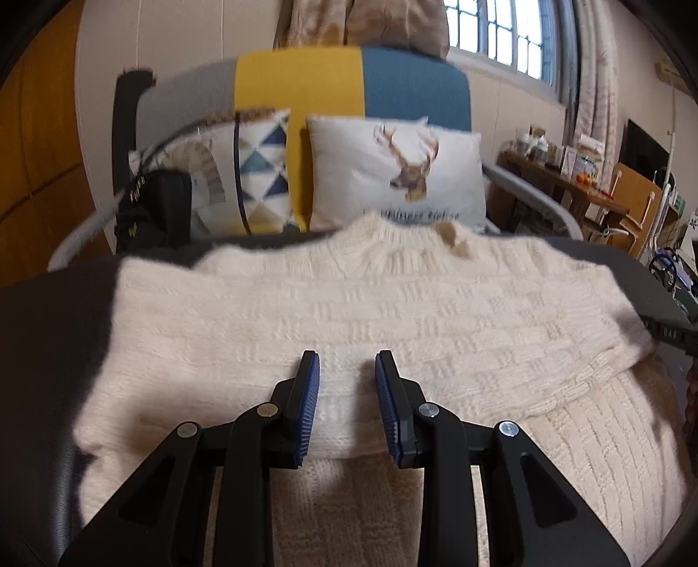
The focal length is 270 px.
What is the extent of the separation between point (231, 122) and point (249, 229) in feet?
0.949

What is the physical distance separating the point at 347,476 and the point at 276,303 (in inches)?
4.16

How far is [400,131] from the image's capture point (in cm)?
58.8

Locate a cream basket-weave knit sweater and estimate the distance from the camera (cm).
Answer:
(349, 314), 15.6 cm

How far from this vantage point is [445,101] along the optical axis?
2.093 ft

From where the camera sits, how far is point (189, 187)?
52.1 centimetres

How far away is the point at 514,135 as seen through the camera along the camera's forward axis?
921mm

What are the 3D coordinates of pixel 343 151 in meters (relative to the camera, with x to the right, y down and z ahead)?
(-0.002, -0.334, 0.583)

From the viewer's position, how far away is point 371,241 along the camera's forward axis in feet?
0.747

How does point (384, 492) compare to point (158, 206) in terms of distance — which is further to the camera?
point (158, 206)

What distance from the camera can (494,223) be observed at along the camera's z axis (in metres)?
1.157

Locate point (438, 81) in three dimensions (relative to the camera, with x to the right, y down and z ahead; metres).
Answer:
(0.295, -0.656, 0.611)

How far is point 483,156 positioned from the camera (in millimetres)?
991

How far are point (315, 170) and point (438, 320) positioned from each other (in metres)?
0.582

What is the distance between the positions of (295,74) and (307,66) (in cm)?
4.2

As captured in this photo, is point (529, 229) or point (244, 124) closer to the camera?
point (244, 124)

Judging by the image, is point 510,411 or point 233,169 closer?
point 510,411

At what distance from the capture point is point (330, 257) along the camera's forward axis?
0.672 feet
